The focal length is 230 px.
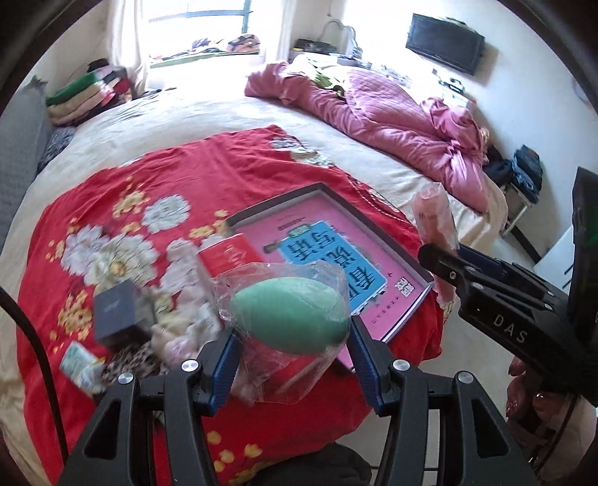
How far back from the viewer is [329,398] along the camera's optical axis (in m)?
0.25

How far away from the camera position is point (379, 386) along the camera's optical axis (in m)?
0.07

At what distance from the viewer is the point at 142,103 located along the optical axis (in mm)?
935

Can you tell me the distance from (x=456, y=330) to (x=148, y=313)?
1185 mm

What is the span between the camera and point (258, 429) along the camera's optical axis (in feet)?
0.70

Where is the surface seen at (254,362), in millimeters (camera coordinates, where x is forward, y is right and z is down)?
(111, -22, 53)

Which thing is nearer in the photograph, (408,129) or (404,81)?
(408,129)

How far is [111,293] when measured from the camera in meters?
0.23

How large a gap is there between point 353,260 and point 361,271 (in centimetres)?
2.6

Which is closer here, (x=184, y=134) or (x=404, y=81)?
(x=184, y=134)

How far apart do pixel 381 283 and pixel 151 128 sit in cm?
97.8

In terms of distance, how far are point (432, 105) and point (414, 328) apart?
91.7 cm

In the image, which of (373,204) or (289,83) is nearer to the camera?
(373,204)

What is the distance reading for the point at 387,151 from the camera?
0.69m

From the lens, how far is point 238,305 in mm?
104

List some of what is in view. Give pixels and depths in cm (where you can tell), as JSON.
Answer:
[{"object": "pink quilt", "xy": [392, 112], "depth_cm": 68.8}, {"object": "red blanket", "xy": [150, 180], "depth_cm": 46.1}, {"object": "small printed packet", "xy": [77, 359]}, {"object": "dark blue box", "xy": [116, 310], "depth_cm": 22.0}, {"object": "clear bag", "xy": [290, 322]}]

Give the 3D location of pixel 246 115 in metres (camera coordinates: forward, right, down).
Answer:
(0.771, -0.201, -0.586)

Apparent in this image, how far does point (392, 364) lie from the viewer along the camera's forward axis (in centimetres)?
7.4
